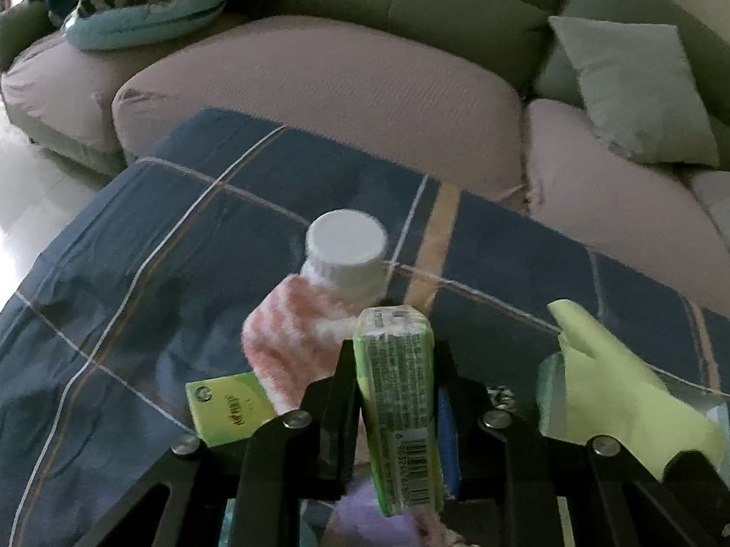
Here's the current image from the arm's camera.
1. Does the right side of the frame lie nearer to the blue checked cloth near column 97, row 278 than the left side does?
no
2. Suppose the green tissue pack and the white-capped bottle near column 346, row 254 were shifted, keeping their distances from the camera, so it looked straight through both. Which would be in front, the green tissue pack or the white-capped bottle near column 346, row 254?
the green tissue pack
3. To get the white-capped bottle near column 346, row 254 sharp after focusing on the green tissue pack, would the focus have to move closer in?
no
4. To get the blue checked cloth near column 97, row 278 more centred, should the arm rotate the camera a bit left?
yes
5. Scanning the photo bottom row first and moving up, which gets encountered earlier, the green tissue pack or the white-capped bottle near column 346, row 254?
the green tissue pack
